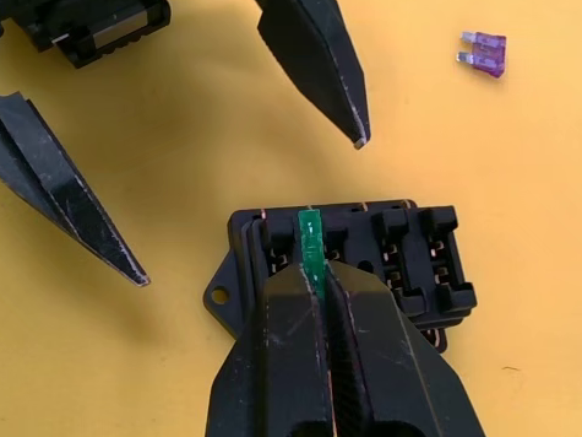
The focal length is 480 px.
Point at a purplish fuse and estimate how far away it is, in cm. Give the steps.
Location: (482, 50)
Edge pixels: (461, 51), (505, 57)
Apparent size = sqrt((505 - 461)^2 + (57 - 51)^2) = 44 px
Real size: about 1.8 cm
Depth = focal length * real size / apparent size = 480 * 1.8 / 44 = 19.6 cm
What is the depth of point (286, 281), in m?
0.082
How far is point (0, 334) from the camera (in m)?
0.125
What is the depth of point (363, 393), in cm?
6.2
